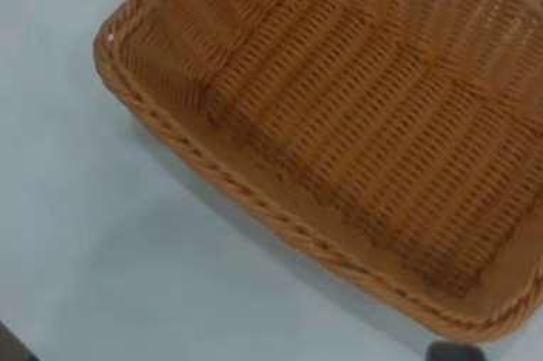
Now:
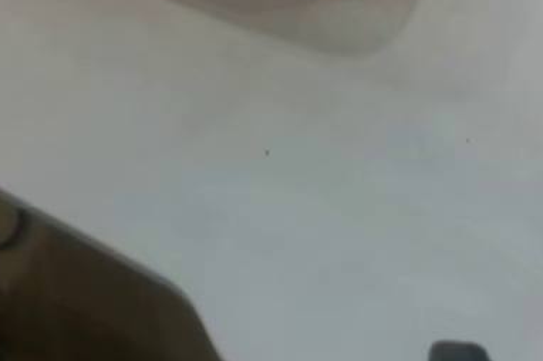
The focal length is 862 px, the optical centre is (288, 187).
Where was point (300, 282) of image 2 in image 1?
out of view
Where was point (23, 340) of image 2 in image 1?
out of view
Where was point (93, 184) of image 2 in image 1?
out of view
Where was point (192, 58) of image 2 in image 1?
[307, 342]
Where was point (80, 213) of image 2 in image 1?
out of view
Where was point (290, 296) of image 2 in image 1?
out of view
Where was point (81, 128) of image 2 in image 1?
out of view
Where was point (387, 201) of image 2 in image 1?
out of view
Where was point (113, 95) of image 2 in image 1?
out of view
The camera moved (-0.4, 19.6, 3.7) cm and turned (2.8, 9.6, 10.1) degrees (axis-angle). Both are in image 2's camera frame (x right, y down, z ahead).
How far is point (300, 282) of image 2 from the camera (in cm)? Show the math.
Same point in image 1: out of view, so can't triangulate
Depth by eye ~ 43.2 cm
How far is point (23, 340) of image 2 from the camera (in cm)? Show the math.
Same point in image 1: out of view, so can't triangulate
Depth by eye ~ 126.4 cm
